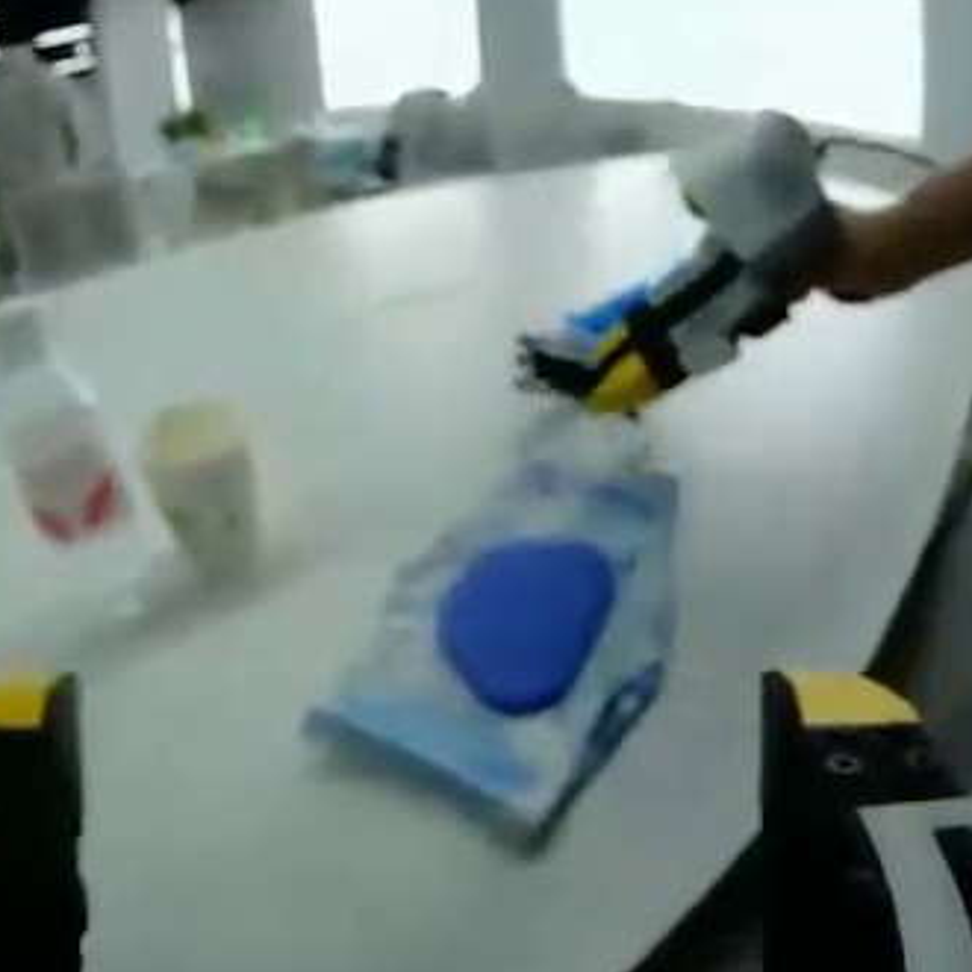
1. What's the biggest dimension of the paper cup?
A. 1.1 centimetres
B. 2.4 centimetres
C. 10.0 centimetres
D. 4.9 centimetres
C
